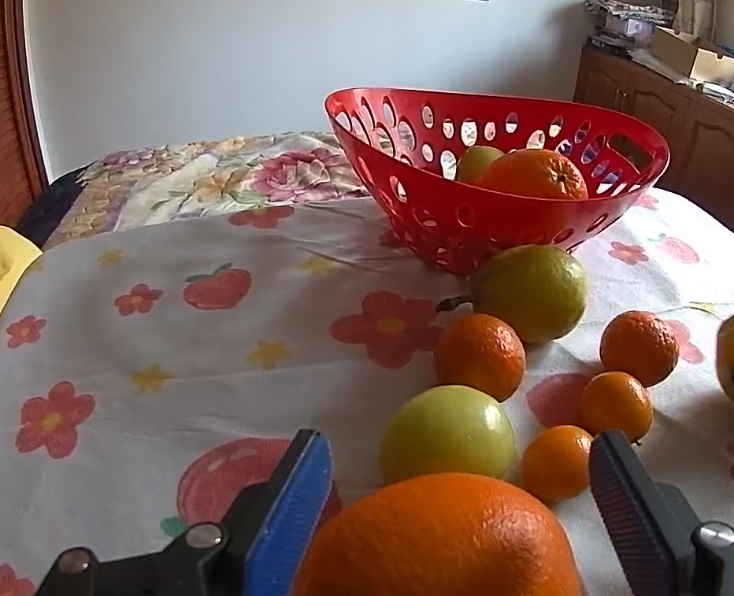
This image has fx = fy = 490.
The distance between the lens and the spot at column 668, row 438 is 20.8 centimetres.
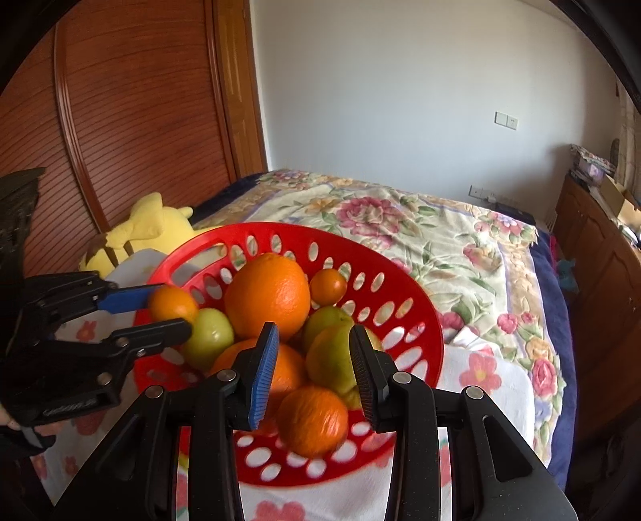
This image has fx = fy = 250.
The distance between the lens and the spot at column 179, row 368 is 17.8 centimetres.
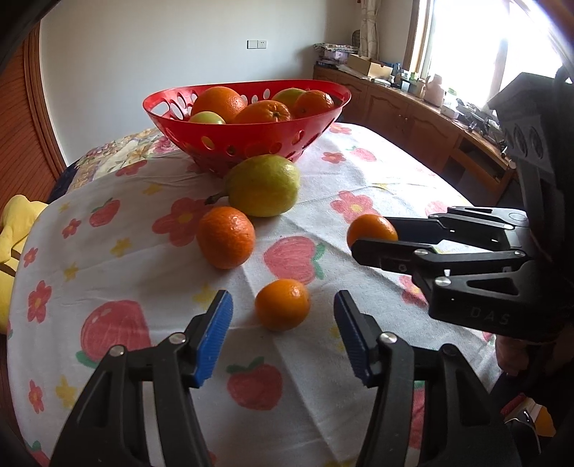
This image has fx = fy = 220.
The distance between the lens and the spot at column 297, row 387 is 11.5 centimetres.
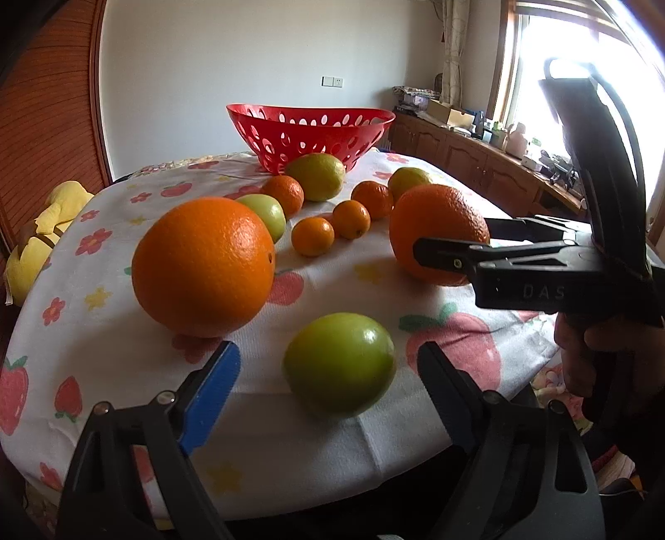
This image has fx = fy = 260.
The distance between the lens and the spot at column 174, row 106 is 136.4 centimetres.
